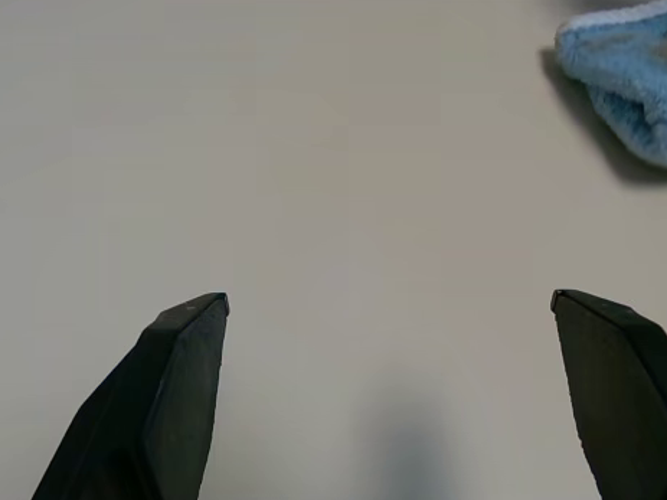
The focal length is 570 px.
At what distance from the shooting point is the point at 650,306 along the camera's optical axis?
0.854 feet

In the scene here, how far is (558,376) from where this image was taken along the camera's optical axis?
237 millimetres

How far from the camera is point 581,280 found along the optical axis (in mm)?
266

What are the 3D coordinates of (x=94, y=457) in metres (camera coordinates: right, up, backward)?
(-0.031, -0.027, -0.074)

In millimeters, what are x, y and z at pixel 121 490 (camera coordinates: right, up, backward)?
(-29, -33, -77)

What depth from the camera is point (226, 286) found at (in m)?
0.255

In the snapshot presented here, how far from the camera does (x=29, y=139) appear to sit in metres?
0.294

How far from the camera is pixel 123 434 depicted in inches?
3.04

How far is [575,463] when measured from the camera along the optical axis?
21.2 cm

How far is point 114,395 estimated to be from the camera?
0.084m

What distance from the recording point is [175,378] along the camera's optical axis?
9.2 centimetres

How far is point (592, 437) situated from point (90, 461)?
8.8 centimetres

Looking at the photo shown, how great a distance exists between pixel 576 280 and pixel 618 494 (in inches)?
7.43

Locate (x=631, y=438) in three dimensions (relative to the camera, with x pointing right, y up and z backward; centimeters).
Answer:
(5.0, -3.2, -9.1)
